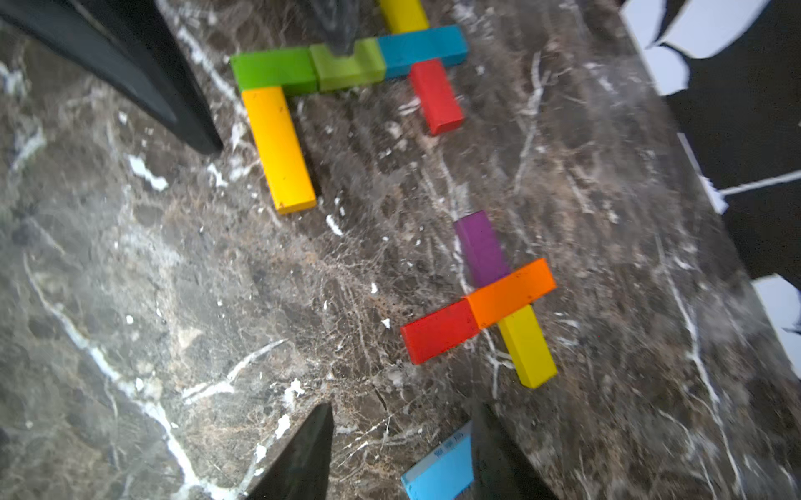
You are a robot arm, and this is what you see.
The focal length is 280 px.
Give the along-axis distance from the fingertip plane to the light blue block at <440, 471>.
5.8 cm
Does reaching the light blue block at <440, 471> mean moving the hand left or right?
Right
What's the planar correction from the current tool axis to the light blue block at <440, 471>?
Right 3.1 cm; down 13.8 cm
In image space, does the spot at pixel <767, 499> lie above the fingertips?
No
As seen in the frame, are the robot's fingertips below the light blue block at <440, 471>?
No
